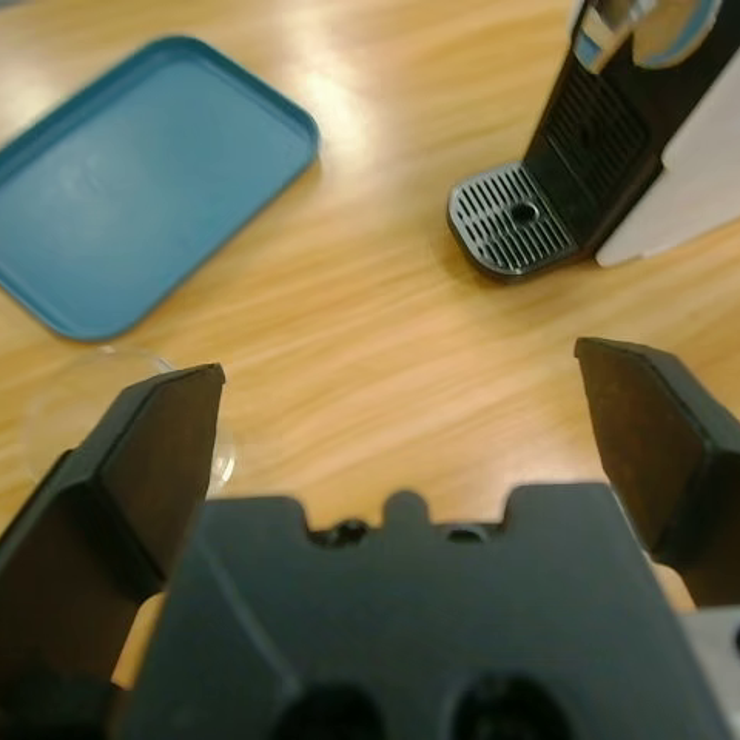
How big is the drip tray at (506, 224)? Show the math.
Real size ≈ 8.4 cm
Opposite edges: (474, 176), (536, 271)
Apparent size = √((536 − 474)² + (271 − 176)²) = 113 px
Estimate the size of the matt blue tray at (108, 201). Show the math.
Real size ≈ 23.9 cm
Opposite edges: (7, 288), (248, 72)
Apparent size = √((248 − 7)² + (288 − 72)²) = 324 px
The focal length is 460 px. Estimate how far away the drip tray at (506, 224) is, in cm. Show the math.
Depth = focal length × real size / apparent size = 460 × 8.4 / 113 = 34.2 cm
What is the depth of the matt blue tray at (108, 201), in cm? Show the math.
Depth = focal length × real size / apparent size = 460 × 23.9 / 324 = 33.9 cm
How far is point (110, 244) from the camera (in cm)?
31.4
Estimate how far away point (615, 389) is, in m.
0.097
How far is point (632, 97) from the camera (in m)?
0.235
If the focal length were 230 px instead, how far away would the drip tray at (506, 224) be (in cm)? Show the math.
Depth = focal length × real size / apparent size = 230 × 8.4 / 113 = 17.1 cm
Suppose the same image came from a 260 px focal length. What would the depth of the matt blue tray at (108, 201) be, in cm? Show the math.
Depth = focal length × real size / apparent size = 260 × 23.9 / 324 = 19.2 cm
